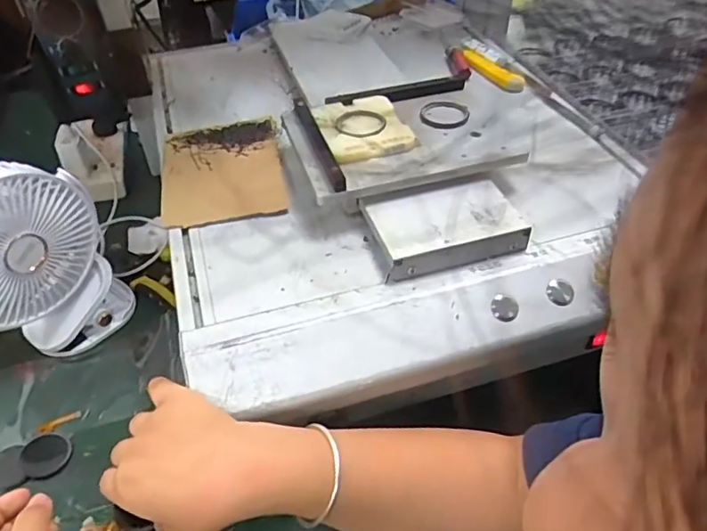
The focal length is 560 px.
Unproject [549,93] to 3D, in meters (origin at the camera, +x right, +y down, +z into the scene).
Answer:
(0.221, -0.193, 0.635)

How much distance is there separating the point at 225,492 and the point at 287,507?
39mm

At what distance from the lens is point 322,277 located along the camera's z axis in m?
0.450

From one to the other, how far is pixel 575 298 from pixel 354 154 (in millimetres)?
216

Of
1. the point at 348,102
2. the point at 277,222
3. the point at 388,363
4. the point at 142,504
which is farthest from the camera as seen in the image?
the point at 348,102

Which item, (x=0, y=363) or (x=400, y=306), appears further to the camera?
(x=0, y=363)

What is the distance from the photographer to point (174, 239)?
49.8cm

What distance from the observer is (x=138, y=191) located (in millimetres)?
763

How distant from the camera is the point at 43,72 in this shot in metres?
0.614

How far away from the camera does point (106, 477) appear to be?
0.383 meters

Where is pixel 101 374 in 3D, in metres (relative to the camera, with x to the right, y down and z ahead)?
(-0.274, 0.119, 0.614)

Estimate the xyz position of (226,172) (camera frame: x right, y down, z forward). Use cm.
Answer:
(-12.4, -9.1, 55.3)

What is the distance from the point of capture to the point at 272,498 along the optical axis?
348mm

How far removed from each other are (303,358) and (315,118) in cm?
23.9

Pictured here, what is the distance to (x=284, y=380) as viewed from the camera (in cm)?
40.2

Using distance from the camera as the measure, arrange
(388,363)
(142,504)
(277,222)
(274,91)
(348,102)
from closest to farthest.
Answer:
(142,504) → (388,363) → (277,222) → (348,102) → (274,91)

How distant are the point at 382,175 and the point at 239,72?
0.344 metres

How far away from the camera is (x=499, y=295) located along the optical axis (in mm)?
442

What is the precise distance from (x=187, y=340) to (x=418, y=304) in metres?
0.173

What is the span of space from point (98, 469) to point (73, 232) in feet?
0.731

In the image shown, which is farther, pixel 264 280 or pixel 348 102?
pixel 348 102

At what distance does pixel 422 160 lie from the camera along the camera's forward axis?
0.490 m

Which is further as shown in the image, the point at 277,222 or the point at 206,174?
the point at 206,174
